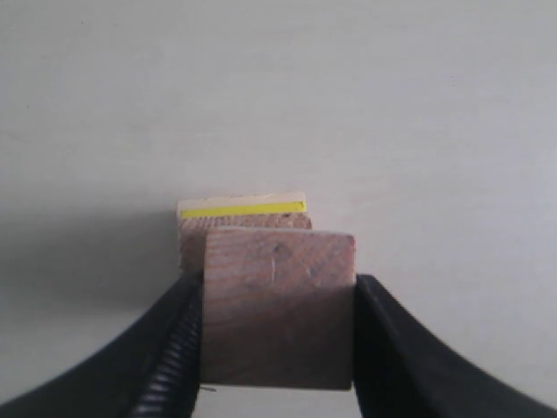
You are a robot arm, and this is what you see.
Q1. Point x=520, y=12 — depth? Tell me briefly.
A1. Point x=520, y=12 lies at roughly 36.2 centimeters from the camera.

Q2. For this image, determine the depth of point x=389, y=141. Tell me briefly.
A2. Looking through the camera, point x=389, y=141 is about 35.1 centimeters away.

Q3. Where along the depth axis is point x=356, y=206, counting from the camera? Tell me briefly.
A3. The depth at point x=356, y=206 is 34.7 centimeters.

Q4. Are the camera and point x=14, y=304 more than 63 centimeters apart?
A4. No.

